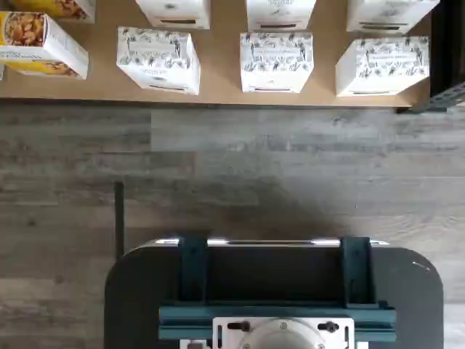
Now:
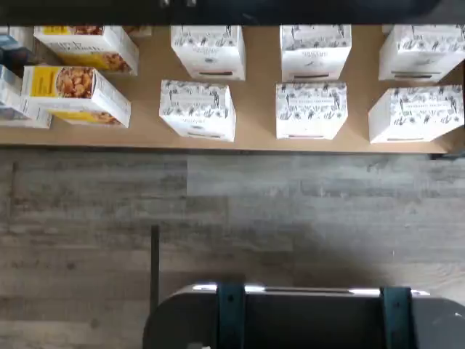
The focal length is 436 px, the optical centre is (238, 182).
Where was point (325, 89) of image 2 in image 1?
[290, 38]
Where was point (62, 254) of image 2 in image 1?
[23, 211]
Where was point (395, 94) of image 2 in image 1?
[361, 45]
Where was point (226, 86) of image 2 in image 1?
[187, 35]
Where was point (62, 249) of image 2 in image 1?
[22, 206]
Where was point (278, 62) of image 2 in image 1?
[243, 10]
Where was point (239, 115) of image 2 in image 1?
[203, 67]
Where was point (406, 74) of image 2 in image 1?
[374, 25]
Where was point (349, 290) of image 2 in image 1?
[311, 241]
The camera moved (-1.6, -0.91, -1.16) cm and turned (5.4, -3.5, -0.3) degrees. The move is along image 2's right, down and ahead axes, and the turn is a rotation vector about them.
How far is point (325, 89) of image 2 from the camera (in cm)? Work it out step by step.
Same point in image 1: (290, 38)
Lens distortion: small
Without the rotation = (290, 38) rotated by (-5.4, 3.5, 0.3) degrees = (316, 82)
Disparity in x = 316 − 325 = -9 px, too small to triangulate
Estimated depth ≈ 75.7 cm
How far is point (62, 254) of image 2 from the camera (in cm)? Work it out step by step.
Same point in image 1: (23, 211)
Lens distortion: small
Without the rotation = (23, 211) rotated by (-5.4, 3.5, 0.3) degrees = (53, 250)
Disparity in x = 53 − 62 = -9 px, too small to triangulate
Estimated depth ≈ 103.1 cm
